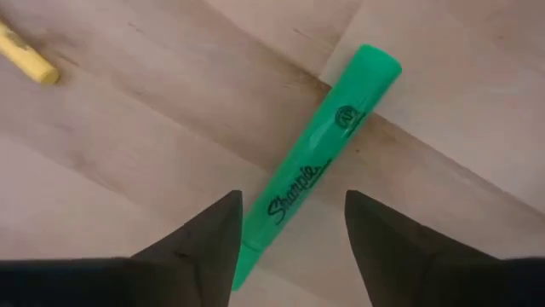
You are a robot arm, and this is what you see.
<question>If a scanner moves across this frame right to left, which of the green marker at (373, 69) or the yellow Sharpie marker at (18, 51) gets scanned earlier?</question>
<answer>The green marker</answer>
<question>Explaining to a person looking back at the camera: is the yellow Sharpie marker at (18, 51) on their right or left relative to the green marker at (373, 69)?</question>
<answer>Right</answer>
